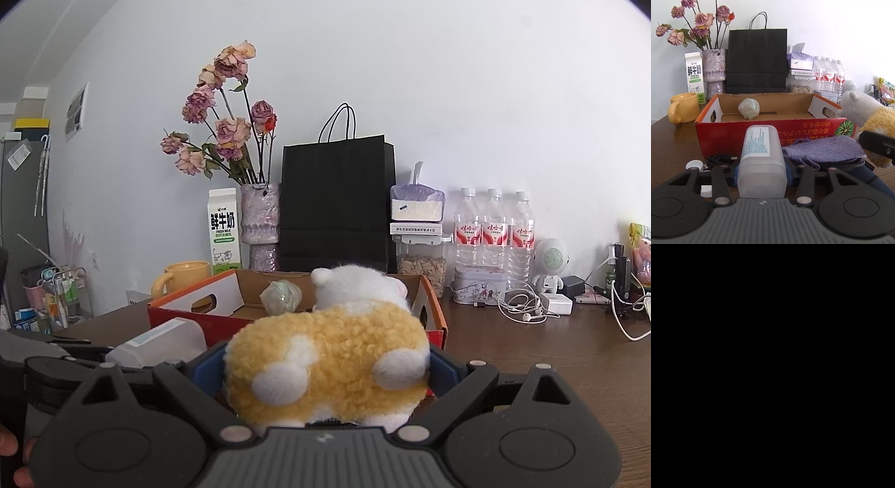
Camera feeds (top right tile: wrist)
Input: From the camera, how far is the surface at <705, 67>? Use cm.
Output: about 52.2 cm
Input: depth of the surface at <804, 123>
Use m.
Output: about 0.237 m
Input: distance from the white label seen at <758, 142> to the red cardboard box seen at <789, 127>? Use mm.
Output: about 114 mm
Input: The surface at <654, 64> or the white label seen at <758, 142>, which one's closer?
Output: the white label seen at <758, 142>
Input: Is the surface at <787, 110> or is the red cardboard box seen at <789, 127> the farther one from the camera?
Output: the surface at <787, 110>
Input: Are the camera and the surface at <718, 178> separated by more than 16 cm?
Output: nope
